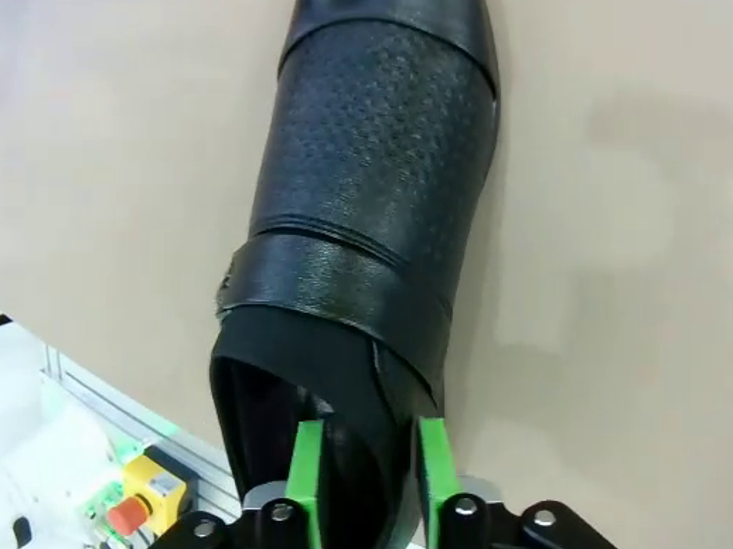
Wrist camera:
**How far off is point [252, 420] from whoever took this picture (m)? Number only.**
0.168

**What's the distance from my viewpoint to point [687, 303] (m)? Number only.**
0.171

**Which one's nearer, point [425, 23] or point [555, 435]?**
point [425, 23]

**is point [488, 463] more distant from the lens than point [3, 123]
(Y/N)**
N.

